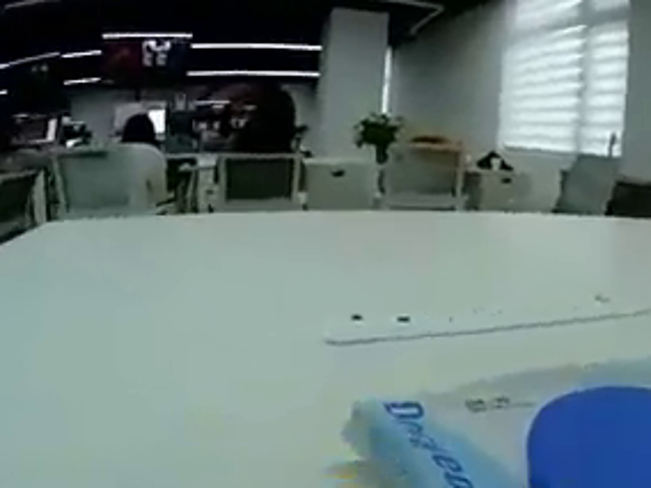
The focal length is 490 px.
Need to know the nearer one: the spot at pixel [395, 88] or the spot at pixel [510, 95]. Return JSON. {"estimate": "spot at pixel [510, 95]"}
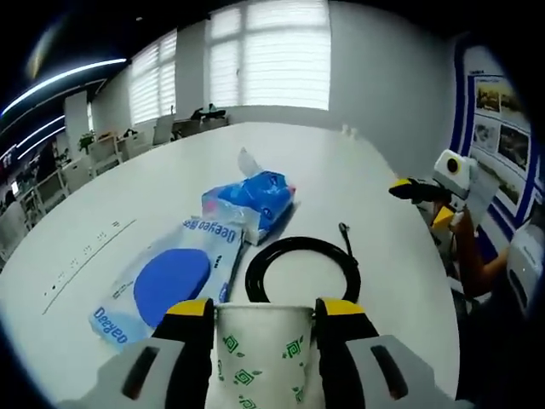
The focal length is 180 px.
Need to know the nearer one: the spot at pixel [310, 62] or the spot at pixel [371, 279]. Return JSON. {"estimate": "spot at pixel [371, 279]"}
